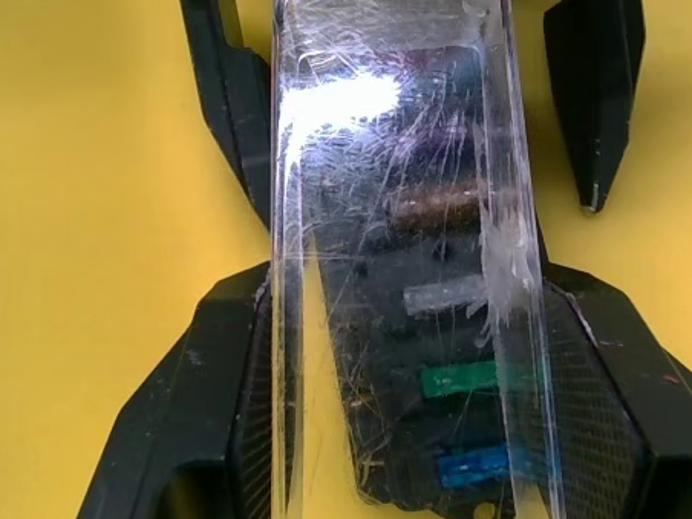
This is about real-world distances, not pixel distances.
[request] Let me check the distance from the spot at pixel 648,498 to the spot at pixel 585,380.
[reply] 0.014 m.
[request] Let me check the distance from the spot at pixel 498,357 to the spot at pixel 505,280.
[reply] 0.011 m.
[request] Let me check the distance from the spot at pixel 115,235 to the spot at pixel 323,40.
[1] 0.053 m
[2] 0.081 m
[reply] 2
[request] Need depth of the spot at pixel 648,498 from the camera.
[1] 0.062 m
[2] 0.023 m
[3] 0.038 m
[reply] 1
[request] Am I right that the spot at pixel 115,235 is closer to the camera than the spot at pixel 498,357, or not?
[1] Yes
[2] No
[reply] 2
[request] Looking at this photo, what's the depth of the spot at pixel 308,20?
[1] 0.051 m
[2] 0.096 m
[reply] 2
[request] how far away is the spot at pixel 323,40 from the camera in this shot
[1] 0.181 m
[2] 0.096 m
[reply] 2
